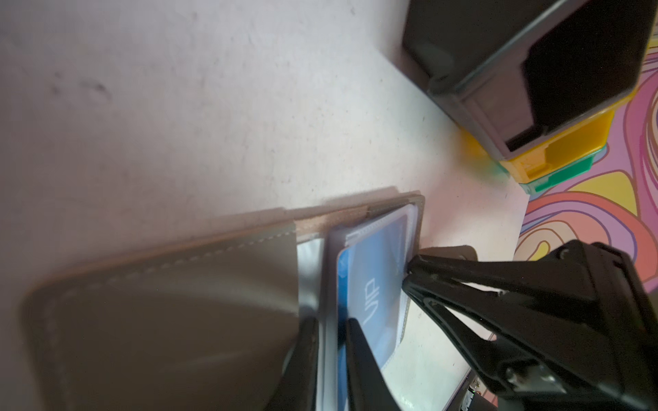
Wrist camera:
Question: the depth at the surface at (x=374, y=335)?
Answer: Maybe 0.12 meters.

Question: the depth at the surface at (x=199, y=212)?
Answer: Maybe 0.06 meters.

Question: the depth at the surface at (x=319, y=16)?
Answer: Maybe 0.07 meters.

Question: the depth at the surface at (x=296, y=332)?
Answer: Maybe 0.09 meters.

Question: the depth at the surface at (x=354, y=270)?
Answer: Maybe 0.09 meters.

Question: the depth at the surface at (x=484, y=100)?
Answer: Maybe 0.09 meters.

